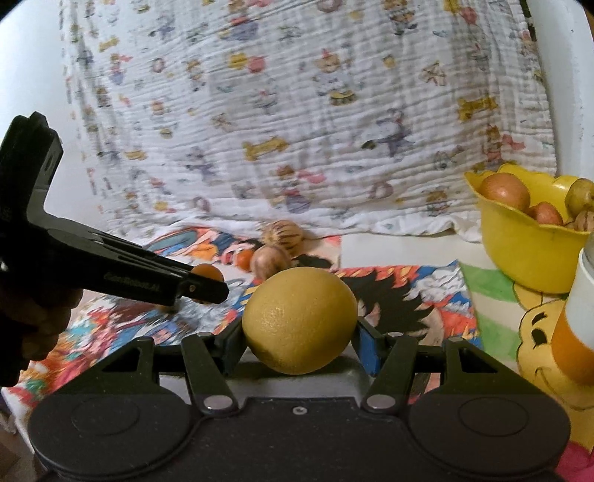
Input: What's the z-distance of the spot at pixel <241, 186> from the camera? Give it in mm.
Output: I'd say 435 millimeters.
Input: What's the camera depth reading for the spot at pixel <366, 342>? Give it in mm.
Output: Somewhere near 110 millimeters.
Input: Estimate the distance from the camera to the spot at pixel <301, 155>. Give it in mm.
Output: It's roughly 383 millimeters from the lens.
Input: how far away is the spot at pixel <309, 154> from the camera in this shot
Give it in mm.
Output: It's about 379 millimeters away.
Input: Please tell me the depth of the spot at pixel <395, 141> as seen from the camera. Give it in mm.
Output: The camera is 335 millimeters from the spot at pixel <395, 141>.
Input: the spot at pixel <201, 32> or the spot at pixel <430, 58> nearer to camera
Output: The spot at pixel <430, 58> is the nearer one.
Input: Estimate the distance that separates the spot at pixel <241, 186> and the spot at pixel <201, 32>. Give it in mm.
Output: roughly 279 millimeters
